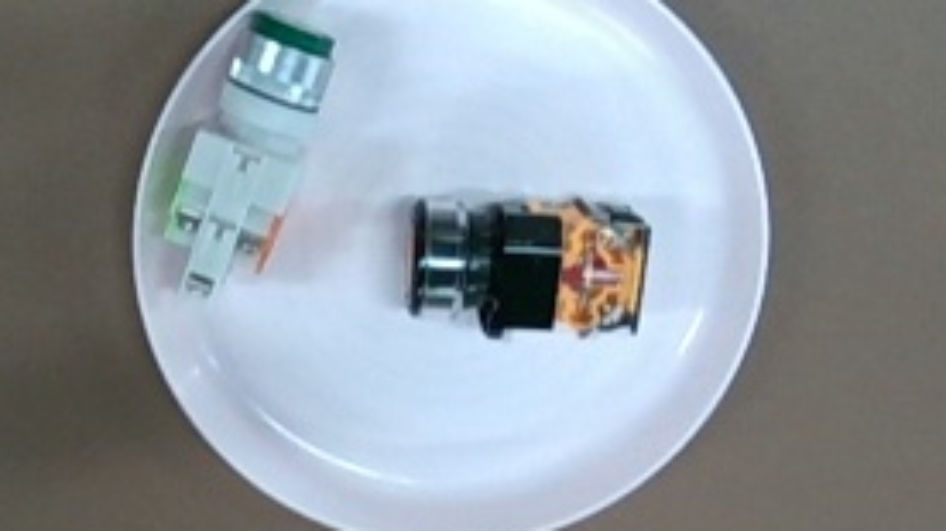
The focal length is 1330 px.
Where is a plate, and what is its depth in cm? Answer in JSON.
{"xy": [505, 66], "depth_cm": 38.2}
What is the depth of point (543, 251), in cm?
37.1
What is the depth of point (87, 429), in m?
0.43
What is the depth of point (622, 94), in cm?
38.2
